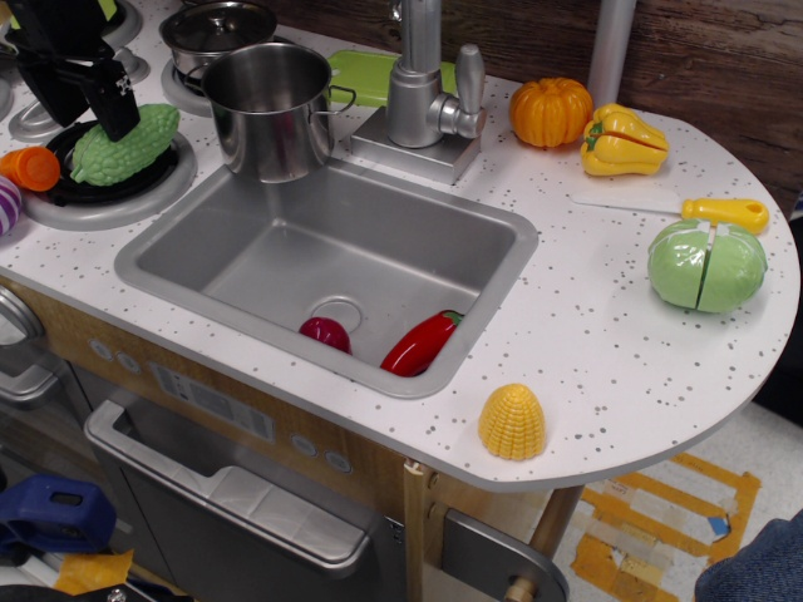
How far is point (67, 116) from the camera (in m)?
0.560
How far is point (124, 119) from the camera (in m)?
0.532
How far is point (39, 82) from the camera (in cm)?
53.3
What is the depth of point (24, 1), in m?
0.470
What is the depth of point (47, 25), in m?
0.481
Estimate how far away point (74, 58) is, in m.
0.491
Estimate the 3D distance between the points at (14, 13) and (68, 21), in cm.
3.2
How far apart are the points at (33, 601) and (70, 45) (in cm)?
37.1
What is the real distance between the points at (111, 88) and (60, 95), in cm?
7.4
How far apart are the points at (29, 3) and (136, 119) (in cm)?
9.9
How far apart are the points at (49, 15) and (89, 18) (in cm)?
3.0
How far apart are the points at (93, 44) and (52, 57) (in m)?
0.029
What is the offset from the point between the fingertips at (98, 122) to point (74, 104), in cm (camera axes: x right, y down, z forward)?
-2.1, -1.5, 1.0
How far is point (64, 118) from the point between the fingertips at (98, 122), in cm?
2.8
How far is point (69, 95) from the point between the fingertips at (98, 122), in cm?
3.0
